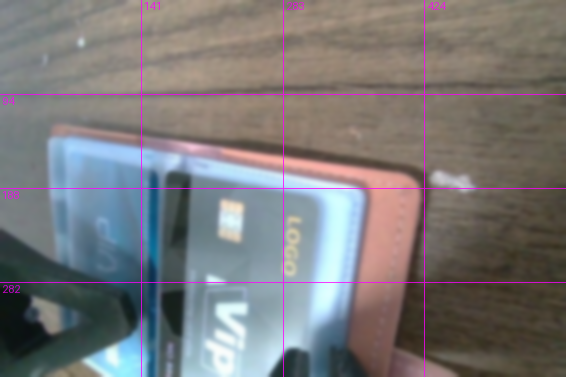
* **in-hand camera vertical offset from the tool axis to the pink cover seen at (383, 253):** 3.1cm up.
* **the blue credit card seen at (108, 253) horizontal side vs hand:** Left.
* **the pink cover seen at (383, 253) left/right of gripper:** Right.
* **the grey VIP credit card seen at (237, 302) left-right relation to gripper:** Left.
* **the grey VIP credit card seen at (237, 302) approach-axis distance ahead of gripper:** 1.7cm.
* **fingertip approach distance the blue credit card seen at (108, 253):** 5.1cm.
